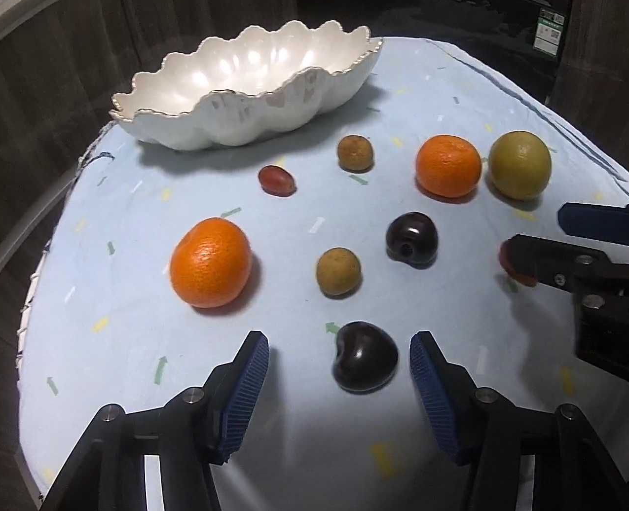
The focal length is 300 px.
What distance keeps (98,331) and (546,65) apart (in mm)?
677

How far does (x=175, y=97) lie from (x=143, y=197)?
0.171 meters

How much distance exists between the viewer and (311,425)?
0.113 meters

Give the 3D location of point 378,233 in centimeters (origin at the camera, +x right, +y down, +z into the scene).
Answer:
(3.7, -1.3, 17.3)

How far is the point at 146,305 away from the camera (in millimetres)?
161

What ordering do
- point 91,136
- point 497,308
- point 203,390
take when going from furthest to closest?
point 91,136
point 497,308
point 203,390

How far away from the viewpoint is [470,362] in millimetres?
118

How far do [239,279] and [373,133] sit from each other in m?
0.175

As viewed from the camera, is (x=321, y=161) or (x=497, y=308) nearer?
(x=497, y=308)

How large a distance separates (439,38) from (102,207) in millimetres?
615

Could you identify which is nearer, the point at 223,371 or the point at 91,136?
the point at 223,371

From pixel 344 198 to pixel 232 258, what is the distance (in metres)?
0.089

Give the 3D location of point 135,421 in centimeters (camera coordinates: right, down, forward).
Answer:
(-5.1, 4.6, 6.5)

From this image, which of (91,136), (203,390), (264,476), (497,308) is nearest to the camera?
(203,390)

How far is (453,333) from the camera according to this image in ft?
0.424

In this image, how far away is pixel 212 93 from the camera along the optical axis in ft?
0.545

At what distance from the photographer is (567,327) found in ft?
0.378

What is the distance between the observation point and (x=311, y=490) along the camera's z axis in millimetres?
95

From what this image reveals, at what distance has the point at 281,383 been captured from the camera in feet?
0.416

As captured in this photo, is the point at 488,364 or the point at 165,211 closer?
the point at 488,364

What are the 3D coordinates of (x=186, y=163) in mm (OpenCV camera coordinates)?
(-115, -82, 246)

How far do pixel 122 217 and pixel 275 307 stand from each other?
6.51 inches

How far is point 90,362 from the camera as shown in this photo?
139 millimetres
